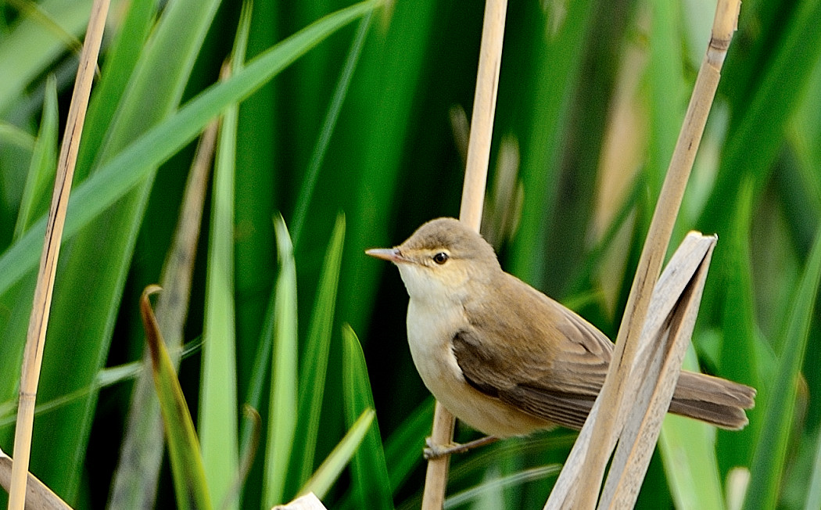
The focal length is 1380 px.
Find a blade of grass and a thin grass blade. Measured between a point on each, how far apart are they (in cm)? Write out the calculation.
Blade of grass: pixel (224, 307), depth ≈ 38.3 cm
Thin grass blade: pixel (316, 360), depth ≈ 38.8 cm
Offset across the image ≈ 3.0 cm
Depth offset = 38.8 − 38.3 = 0.5 cm
Distance = √(offset across the image² + depth offset²) = √(3.0² + 0.5²) = 3.0 cm
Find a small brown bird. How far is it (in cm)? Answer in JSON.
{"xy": [516, 342], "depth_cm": 47.4}
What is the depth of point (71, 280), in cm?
38.2
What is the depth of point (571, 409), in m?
0.462
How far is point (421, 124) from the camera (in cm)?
46.6
